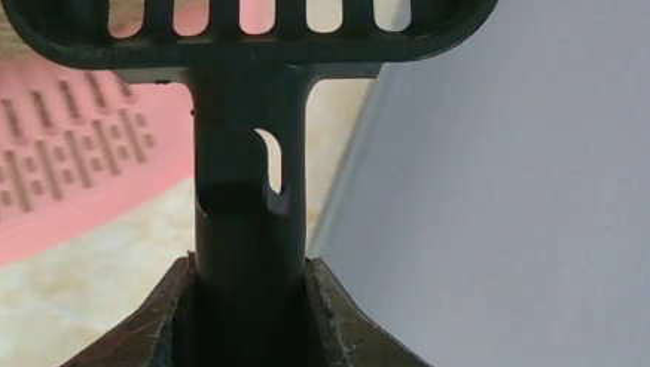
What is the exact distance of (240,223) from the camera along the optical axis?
121mm

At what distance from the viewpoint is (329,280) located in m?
0.132

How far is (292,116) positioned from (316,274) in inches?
1.33

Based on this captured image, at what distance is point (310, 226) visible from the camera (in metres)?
0.500

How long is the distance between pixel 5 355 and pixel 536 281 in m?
0.345

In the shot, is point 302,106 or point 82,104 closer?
point 302,106

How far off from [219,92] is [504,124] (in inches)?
16.21

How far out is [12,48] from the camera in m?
0.307

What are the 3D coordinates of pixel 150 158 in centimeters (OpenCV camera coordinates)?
(-7.8, -1.1, 28.1)

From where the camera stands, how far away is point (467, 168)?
0.514 metres

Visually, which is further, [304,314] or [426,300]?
[426,300]

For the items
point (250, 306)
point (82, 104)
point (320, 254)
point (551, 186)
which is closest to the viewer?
point (250, 306)

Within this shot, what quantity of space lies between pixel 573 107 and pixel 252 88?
0.400m

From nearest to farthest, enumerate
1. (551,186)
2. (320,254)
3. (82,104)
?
(82,104)
(551,186)
(320,254)

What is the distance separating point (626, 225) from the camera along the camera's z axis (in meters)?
0.430

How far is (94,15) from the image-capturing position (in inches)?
5.40

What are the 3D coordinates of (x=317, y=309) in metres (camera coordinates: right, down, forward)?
(-0.002, 0.022, 0.115)

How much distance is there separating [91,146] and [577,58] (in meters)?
0.363

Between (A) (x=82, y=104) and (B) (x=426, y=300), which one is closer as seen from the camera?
(A) (x=82, y=104)

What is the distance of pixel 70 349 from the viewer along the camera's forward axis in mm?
380

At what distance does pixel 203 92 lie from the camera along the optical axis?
0.406ft

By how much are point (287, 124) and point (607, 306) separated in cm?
36.6

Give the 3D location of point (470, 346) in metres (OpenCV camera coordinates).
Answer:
(0.104, 0.118, 0.474)
